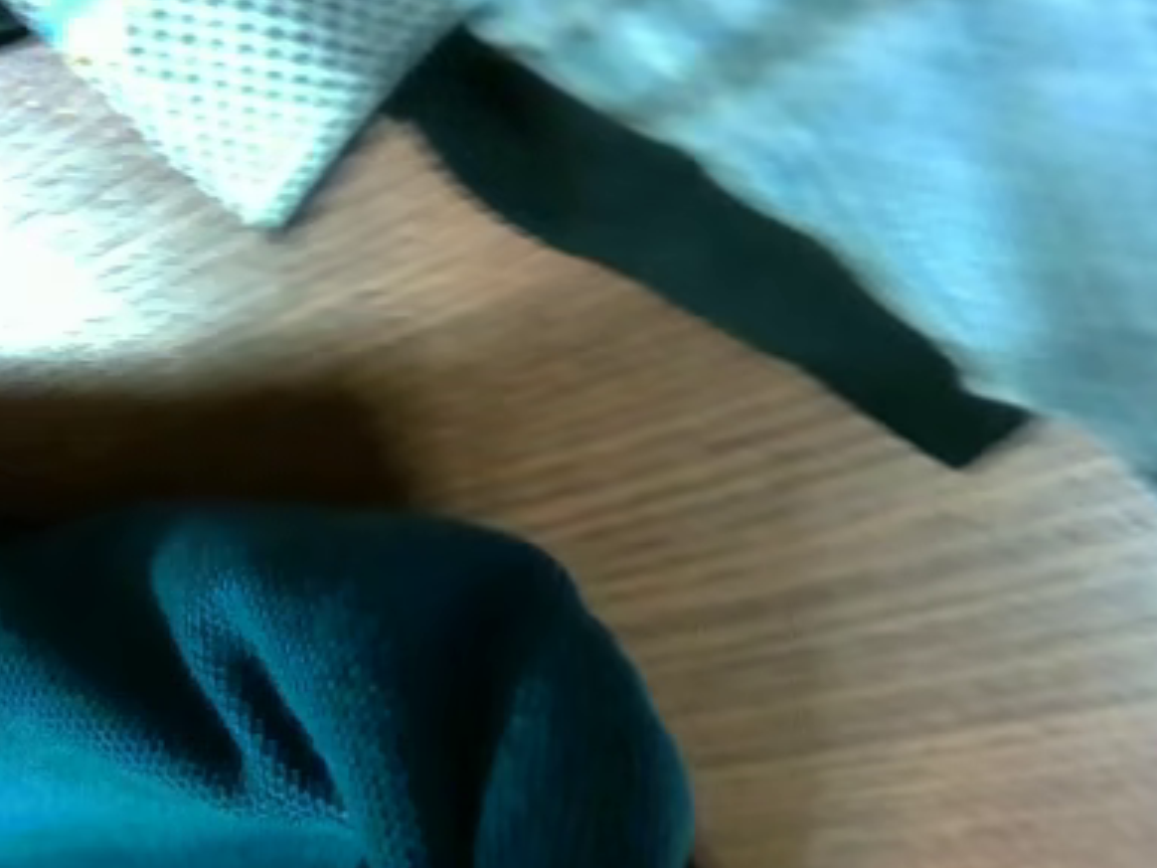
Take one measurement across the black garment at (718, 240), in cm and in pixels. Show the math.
True size ≈ 1.3 cm
Endpoints: (682, 306), (739, 204)
Size in pixels = √((739 − 682)² + (306 − 204)²) = 117 px
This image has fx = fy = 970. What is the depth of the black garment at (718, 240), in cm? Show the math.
Distance from the camera = focal length × true size ÷ size in pixels = 970 × 1.3 ÷ 117 = 10.8 cm
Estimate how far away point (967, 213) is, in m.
0.096
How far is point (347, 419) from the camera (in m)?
0.133
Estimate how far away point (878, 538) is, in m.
0.128
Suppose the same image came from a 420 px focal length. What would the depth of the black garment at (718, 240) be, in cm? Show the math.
Distance from the camera = focal length × true size ÷ size in pixels = 420 × 1.3 ÷ 117 = 4.7 cm
